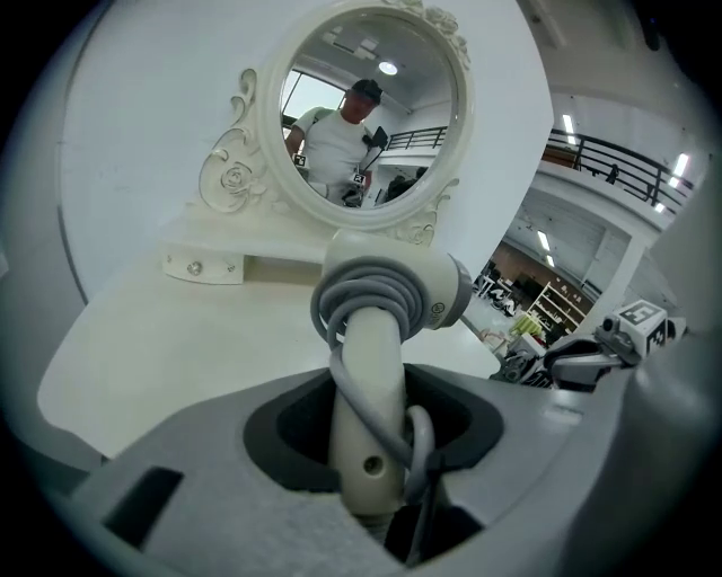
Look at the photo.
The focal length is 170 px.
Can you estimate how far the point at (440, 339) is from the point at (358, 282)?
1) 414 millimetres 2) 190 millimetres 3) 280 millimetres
1)
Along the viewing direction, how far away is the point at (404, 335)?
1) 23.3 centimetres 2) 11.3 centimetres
2)
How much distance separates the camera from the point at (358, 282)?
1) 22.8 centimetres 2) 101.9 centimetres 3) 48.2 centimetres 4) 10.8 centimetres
4)
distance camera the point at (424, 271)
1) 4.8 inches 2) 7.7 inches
1)
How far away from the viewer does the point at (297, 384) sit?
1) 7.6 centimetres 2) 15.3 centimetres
1)
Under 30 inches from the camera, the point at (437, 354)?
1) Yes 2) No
1)
